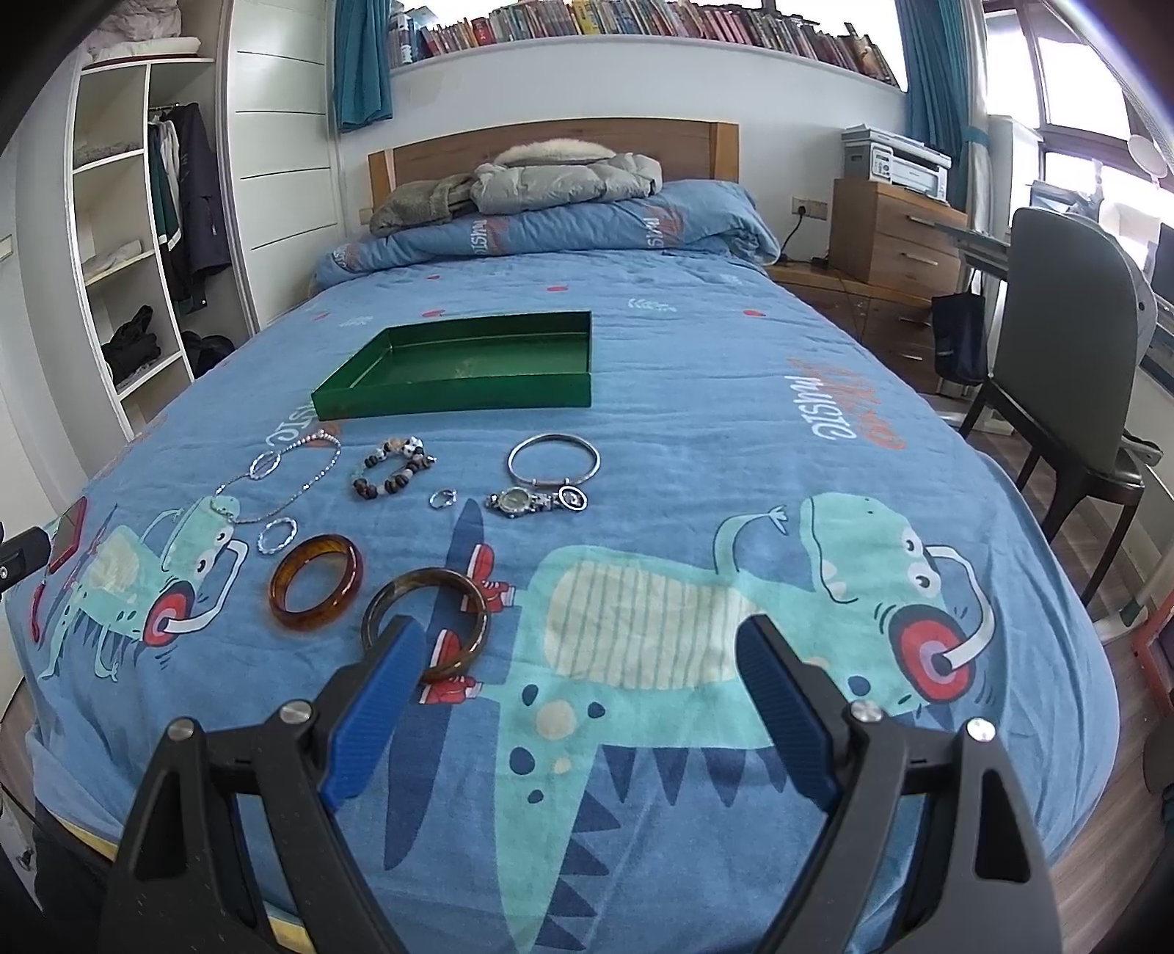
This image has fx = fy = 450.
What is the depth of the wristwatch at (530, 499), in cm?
31.6
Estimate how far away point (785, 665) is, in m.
0.084
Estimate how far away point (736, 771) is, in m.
0.169
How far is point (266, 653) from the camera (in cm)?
22.1
